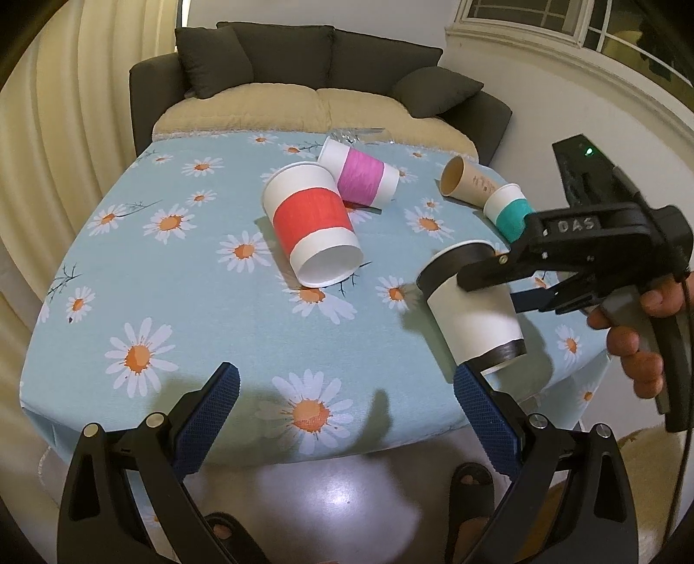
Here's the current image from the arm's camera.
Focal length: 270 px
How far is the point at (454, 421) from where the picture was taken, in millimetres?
183 mm
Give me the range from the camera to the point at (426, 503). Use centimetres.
43.4 cm
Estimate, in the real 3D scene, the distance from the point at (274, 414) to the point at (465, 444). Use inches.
23.4 in
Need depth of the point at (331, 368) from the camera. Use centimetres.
17.8 cm
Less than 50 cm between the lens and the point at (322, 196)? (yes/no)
Yes
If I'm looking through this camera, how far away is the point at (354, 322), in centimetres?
20.5 cm
